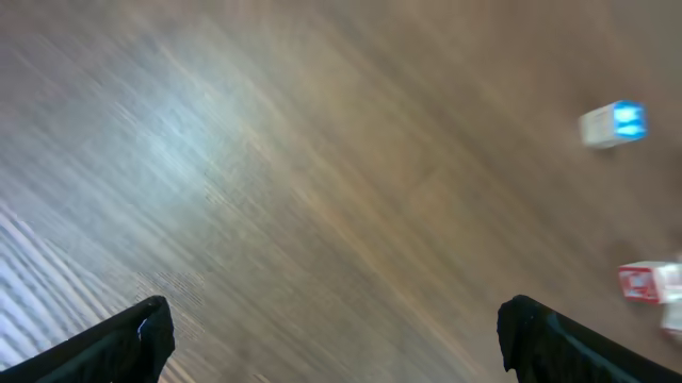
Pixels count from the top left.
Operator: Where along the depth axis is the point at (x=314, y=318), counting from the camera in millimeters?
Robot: 231 millimetres
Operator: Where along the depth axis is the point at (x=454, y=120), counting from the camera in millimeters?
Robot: 294 millimetres
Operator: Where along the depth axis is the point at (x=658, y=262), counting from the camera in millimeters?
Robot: 300 millimetres
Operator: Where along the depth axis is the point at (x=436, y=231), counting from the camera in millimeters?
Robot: 269 millimetres
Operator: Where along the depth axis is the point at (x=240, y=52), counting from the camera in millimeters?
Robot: 251 millimetres
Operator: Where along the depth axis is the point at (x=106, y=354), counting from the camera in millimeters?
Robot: 69 millimetres
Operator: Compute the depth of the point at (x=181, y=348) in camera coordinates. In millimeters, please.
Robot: 206 millimetres
